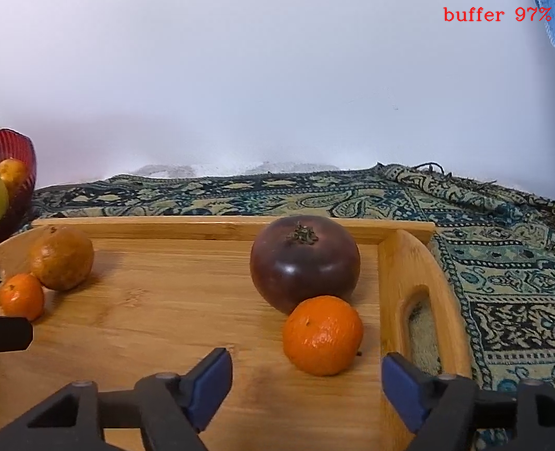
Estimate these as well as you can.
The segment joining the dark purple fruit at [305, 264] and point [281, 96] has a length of 35.1 cm.
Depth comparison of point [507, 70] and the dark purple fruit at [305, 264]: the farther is point [507, 70].
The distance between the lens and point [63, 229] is 26.0 cm.
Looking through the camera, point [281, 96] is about 49.9 cm away.
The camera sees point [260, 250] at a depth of 22.3 cm.
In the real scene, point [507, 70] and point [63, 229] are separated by 53.4 cm, point to point.
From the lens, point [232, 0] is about 44.5 cm away.
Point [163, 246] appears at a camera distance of 30.8 cm.
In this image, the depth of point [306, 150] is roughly 52.8 cm.
